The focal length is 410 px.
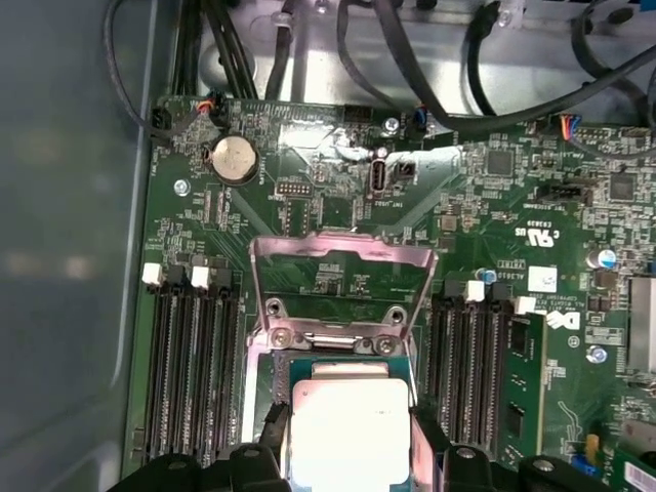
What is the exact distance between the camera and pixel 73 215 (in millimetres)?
141

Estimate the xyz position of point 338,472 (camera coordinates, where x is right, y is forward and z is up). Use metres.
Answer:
(0.004, 0.146, -0.080)

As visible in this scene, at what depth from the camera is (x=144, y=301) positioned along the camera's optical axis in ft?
0.604

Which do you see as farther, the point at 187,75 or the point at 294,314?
the point at 187,75

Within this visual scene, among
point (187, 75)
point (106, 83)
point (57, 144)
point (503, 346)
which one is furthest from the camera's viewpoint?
point (187, 75)

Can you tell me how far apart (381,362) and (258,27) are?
0.589 feet

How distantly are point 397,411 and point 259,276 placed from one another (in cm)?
8.4

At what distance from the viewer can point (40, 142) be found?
0.402ft

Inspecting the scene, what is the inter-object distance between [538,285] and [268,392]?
0.439 ft

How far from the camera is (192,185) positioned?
7.48 inches

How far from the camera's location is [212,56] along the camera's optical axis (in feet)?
0.685

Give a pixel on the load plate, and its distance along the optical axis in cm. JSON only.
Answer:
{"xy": [343, 246], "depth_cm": 18.8}

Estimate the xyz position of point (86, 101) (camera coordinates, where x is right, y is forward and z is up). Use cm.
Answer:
(-8.6, 14.4, 5.4)

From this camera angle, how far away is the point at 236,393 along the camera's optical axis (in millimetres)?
183

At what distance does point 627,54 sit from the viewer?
20.8 centimetres

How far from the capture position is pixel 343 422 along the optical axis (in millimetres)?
146

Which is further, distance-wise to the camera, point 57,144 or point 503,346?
point 503,346

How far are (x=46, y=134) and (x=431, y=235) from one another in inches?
6.02
